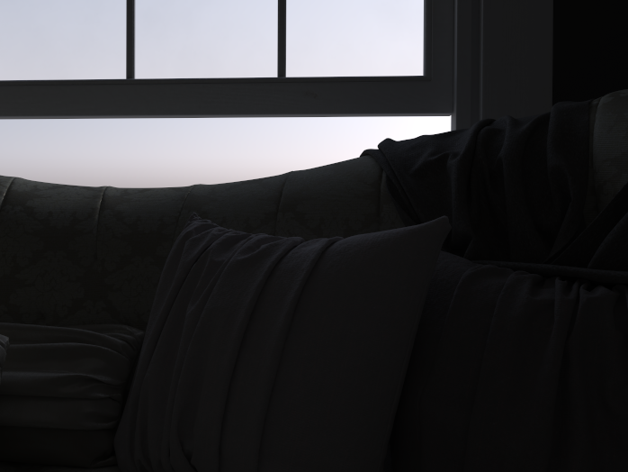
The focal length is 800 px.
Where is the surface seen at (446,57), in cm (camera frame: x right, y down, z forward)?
(36, -48, 218)

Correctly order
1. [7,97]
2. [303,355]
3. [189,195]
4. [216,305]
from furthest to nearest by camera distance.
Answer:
[7,97]
[189,195]
[216,305]
[303,355]

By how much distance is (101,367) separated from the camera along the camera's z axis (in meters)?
1.40

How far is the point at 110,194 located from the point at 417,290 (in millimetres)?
798

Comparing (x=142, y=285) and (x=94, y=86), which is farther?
(x=94, y=86)

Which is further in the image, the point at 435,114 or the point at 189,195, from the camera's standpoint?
the point at 435,114

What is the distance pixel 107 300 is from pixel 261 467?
58cm

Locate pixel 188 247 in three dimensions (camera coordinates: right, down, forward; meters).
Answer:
(-0.22, 0.02, 1.40)

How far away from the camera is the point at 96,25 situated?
2.24 meters

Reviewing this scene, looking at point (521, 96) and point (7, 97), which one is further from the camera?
point (7, 97)

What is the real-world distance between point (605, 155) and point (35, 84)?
5.11 feet

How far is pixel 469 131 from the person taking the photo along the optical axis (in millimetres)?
1597

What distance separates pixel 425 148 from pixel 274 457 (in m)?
0.75

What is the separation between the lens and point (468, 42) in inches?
83.5

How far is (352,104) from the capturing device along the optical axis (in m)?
2.19

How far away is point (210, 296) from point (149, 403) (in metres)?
0.20

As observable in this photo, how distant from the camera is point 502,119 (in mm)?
1629

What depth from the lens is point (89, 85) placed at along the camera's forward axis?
2212 millimetres

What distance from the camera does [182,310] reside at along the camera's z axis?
4.35 ft

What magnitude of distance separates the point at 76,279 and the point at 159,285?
0.80 ft

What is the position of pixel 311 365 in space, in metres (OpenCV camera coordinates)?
(0.00, 0.19, 1.15)

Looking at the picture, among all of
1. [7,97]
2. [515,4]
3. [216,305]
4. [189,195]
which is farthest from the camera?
[7,97]

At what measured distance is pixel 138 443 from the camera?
4.12ft
